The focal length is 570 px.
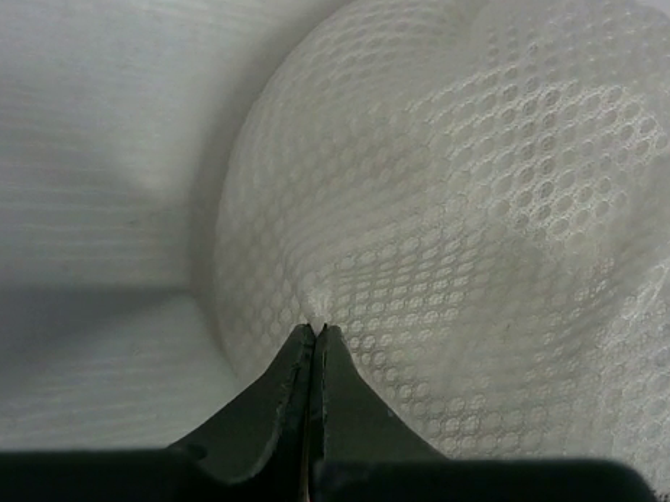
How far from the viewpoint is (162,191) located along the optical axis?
14.6 cm

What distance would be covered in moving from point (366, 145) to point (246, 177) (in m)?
0.033

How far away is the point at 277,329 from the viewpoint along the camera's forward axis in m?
0.151

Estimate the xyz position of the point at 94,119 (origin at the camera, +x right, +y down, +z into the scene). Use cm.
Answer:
(-5.5, -3.0, 13.0)

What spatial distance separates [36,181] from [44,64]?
0.084ft

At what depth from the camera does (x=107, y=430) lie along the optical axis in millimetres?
162

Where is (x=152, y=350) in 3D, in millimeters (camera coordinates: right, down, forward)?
(-51, 28, 162)

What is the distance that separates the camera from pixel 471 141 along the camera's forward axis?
0.145 metres

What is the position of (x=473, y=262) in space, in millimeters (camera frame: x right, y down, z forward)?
(36, 3, 145)

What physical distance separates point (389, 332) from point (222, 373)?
0.064 meters

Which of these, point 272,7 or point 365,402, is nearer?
point 365,402

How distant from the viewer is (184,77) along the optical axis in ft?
0.455

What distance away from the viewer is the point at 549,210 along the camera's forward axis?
145 mm

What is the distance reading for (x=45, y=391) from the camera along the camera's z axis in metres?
0.147

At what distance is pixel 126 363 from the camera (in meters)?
0.158

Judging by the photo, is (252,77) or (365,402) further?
(252,77)

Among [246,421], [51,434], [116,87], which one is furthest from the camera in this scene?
[51,434]

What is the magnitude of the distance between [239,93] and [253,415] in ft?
0.300

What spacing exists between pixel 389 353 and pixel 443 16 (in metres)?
0.096

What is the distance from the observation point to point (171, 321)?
16.2 centimetres

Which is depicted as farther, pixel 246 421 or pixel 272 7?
pixel 272 7

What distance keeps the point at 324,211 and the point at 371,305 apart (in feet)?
0.090

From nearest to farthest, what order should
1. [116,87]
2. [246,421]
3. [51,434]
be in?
[246,421]
[116,87]
[51,434]
